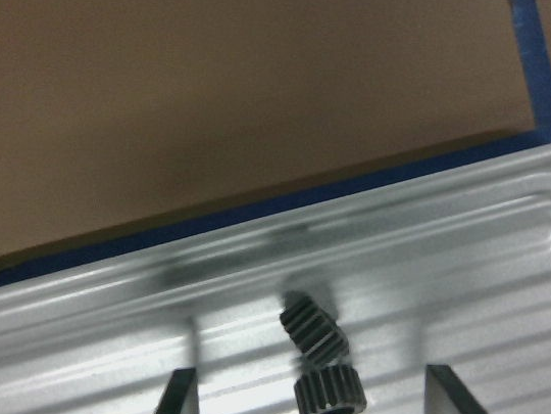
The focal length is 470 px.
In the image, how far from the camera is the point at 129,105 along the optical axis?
0.159m

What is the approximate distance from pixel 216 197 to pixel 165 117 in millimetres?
32

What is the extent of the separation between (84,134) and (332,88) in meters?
0.085

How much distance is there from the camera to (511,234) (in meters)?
0.165

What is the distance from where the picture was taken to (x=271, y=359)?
16.1cm

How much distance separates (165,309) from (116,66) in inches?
3.24

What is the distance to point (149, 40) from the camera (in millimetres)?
159

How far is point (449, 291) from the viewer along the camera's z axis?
6.45 inches

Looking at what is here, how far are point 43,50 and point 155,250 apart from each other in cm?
7.6

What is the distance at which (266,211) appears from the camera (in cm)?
16.2

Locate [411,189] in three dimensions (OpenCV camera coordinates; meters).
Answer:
(0.045, -0.006, 0.157)

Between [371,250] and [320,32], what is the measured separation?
7.6 cm

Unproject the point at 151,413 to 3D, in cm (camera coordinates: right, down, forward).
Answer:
(-4.2, 7.0, 16.0)

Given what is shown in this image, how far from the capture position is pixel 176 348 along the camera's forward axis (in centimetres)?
16.0

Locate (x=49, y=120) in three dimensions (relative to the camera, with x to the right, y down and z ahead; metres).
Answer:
(-0.075, -0.029, 0.158)

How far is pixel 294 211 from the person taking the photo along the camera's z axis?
0.524 ft

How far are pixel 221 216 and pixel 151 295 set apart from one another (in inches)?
1.40

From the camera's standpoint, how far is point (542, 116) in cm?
16.6
